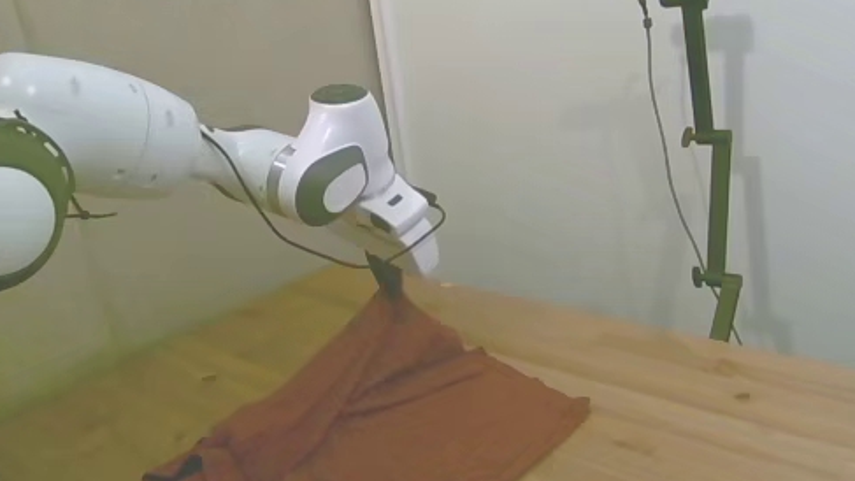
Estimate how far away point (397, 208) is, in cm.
87.5
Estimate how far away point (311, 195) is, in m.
0.768
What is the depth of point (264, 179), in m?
0.793
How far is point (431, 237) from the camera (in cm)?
89.9
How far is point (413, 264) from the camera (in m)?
0.894
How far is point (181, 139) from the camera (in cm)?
59.3
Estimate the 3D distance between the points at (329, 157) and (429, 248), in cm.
19.8
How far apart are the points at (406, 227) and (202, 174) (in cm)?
25.1
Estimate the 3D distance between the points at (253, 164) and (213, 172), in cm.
4.6
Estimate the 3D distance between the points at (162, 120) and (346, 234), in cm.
44.1
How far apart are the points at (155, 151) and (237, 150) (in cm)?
24.5
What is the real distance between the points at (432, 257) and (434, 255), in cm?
0.4
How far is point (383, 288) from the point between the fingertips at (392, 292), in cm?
1.9
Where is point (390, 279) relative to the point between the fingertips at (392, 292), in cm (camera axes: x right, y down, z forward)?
0.0, -2.4, -3.8
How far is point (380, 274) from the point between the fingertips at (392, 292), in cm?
4.6
